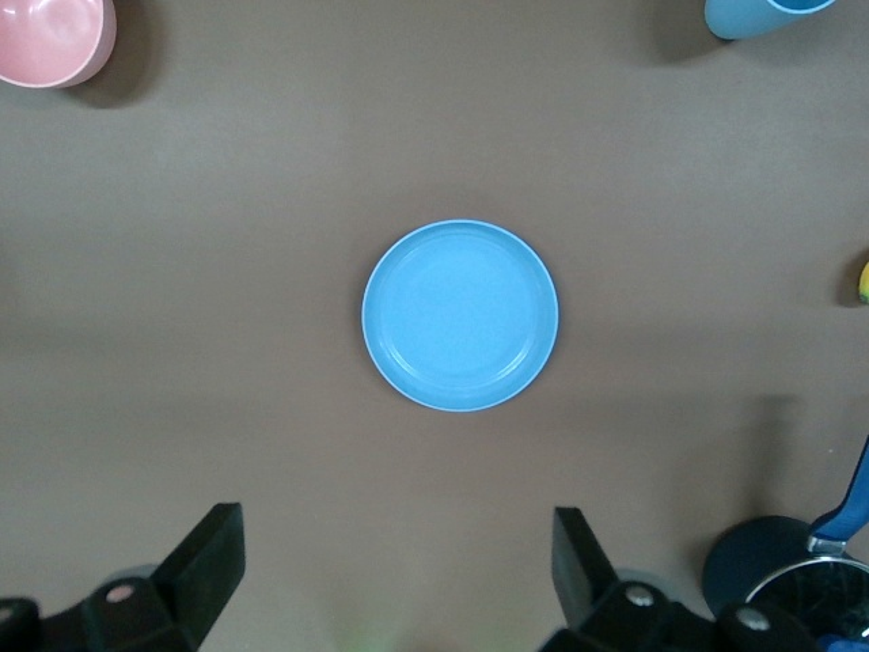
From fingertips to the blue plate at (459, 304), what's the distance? The gap from the gripper tips to the blue plate is around 0.393m.
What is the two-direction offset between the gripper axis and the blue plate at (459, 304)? In the gripper's own frame, pointing the fingers straight at the blue plate at (459, 304) calls for a shift of 0.037m right and 0.039m up.
